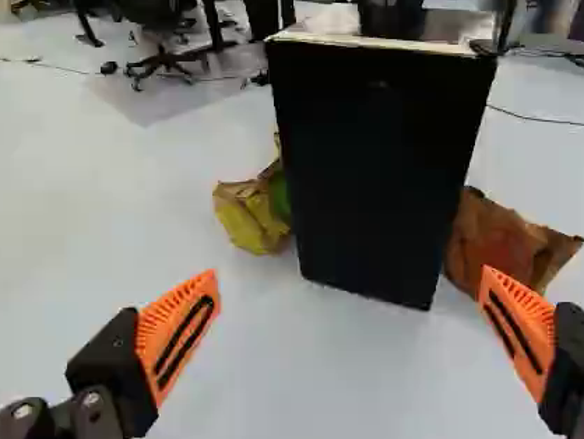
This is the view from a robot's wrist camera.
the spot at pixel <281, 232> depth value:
134 cm
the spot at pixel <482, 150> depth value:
164 cm
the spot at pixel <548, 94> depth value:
204 cm
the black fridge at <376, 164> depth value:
76 cm
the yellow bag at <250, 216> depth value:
126 cm
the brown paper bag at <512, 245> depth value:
92 cm
